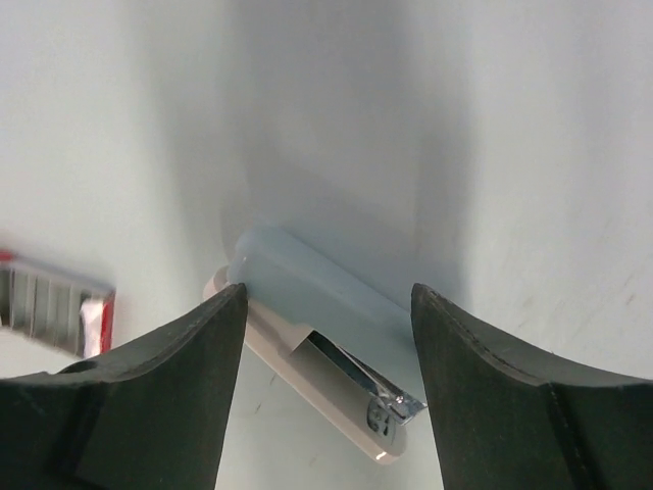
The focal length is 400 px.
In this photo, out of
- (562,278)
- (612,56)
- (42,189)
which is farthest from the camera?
(42,189)

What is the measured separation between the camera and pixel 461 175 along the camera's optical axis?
14.9cm

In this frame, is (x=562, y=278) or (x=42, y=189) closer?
(x=562, y=278)

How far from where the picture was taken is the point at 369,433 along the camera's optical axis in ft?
0.518

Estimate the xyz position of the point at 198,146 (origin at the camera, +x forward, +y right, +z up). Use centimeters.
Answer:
(16.8, -5.6, 4.3)

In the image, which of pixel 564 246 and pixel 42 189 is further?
pixel 42 189

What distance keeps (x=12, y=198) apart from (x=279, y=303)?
0.152 metres

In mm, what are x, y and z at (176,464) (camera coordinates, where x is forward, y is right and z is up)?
(82, -32, -45)

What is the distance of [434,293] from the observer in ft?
0.420

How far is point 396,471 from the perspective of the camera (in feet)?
0.614

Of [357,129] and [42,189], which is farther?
[42,189]

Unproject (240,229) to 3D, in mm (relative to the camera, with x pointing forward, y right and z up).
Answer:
(173, -39, 8)

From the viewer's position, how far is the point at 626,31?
0.127 m

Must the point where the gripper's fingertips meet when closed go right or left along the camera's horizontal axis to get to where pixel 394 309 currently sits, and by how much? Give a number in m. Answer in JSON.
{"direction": "right", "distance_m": 0.025}

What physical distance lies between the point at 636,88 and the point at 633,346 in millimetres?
94

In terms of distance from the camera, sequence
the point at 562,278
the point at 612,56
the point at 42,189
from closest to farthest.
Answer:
the point at 612,56, the point at 562,278, the point at 42,189

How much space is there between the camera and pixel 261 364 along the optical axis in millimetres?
188

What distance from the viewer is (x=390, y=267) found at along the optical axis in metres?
0.164

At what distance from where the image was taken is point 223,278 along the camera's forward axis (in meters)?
0.165

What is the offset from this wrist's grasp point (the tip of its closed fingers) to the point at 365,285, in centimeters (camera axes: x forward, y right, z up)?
(1.0, 1.5, 0.2)

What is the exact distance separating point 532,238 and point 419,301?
53 mm

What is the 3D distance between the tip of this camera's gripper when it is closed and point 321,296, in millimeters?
3

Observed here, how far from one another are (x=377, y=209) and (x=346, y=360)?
0.205 ft

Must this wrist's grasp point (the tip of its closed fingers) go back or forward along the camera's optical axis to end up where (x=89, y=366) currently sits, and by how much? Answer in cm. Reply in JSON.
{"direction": "back", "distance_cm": 7.5}

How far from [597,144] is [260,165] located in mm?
124

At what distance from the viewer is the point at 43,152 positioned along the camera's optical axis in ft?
0.610

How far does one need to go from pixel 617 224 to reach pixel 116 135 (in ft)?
0.672
